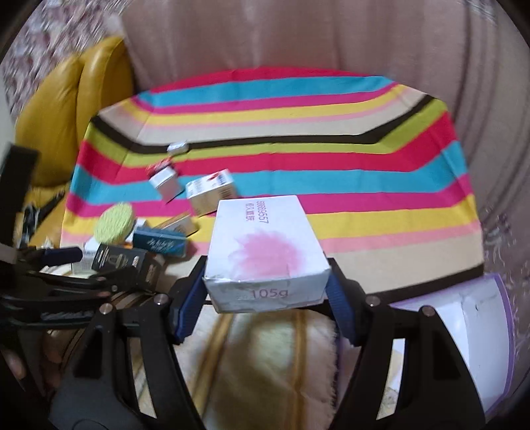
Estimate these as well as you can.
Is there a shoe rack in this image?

No

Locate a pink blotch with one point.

(265,244)

